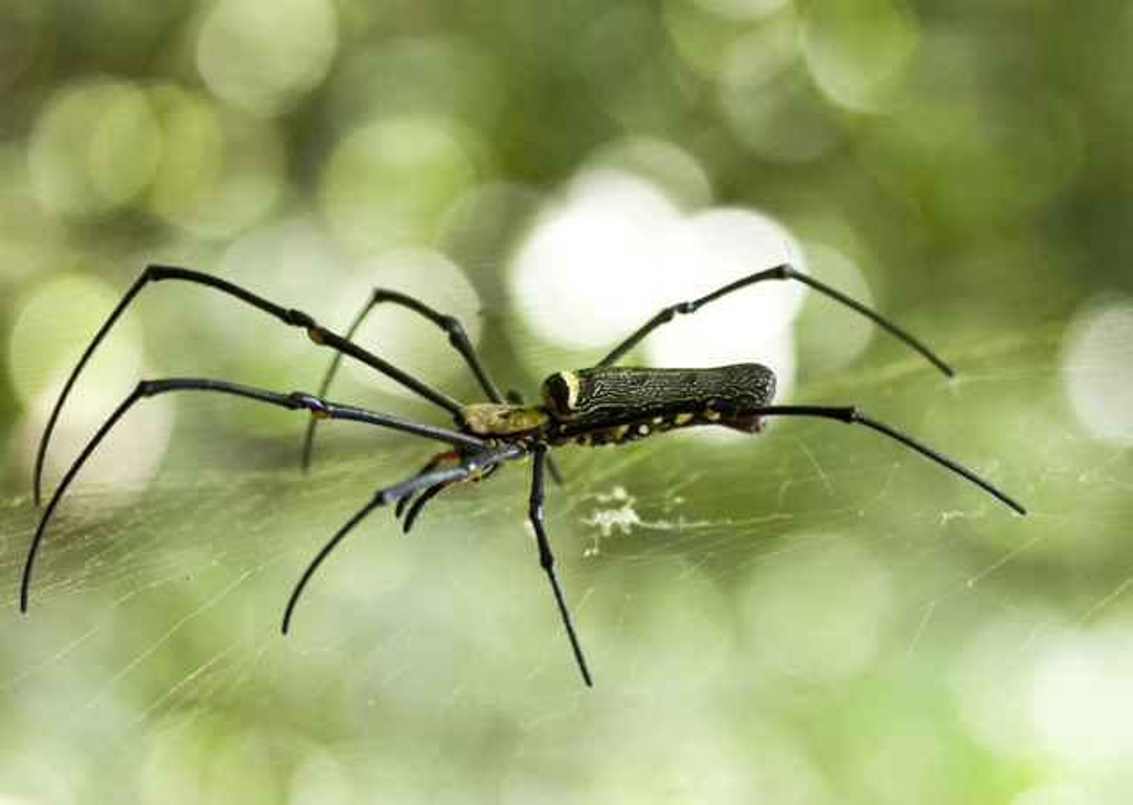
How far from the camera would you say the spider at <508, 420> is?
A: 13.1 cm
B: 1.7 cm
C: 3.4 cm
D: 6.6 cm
A
